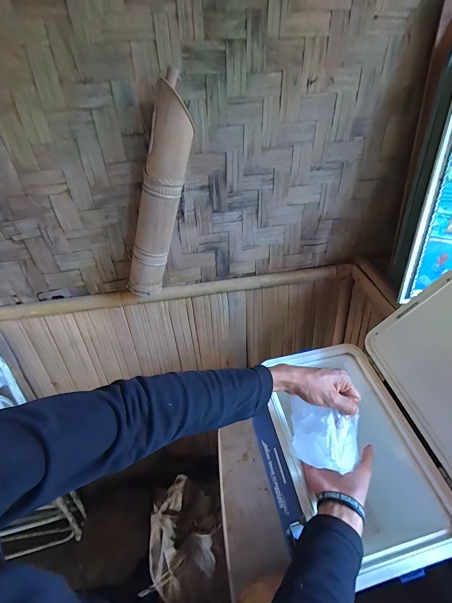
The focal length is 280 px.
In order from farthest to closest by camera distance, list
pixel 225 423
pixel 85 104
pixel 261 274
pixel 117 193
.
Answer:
1. pixel 261 274
2. pixel 117 193
3. pixel 85 104
4. pixel 225 423

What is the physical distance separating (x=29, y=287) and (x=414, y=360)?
2.914 feet

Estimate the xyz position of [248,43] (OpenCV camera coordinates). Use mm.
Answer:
(40, -456, 499)

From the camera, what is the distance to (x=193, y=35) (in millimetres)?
483

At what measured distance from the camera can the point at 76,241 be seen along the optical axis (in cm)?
65.7

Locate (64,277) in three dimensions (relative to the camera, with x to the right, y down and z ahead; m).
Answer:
(-0.406, -0.061, 0.706)

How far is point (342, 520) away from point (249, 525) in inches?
16.06

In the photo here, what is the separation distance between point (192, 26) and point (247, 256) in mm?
456

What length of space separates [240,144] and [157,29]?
22.6 cm

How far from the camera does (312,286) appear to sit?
32.17 inches

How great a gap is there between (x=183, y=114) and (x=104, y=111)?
169mm

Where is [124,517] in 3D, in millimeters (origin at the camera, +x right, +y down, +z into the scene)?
(-401, 849, 1109)

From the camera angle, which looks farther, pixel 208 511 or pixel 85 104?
pixel 208 511

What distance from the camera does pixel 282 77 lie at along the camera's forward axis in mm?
535

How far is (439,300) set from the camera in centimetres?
53.4

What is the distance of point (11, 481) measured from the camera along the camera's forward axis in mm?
221

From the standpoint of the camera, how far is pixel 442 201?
567 millimetres

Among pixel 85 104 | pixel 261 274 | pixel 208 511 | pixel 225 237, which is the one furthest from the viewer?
pixel 208 511

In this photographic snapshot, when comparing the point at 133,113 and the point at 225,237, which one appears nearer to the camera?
the point at 133,113

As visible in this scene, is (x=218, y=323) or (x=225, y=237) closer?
(x=225, y=237)

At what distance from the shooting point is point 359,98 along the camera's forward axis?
22.72 inches

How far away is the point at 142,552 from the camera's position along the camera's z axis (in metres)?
0.943

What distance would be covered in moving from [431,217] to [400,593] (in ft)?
2.526
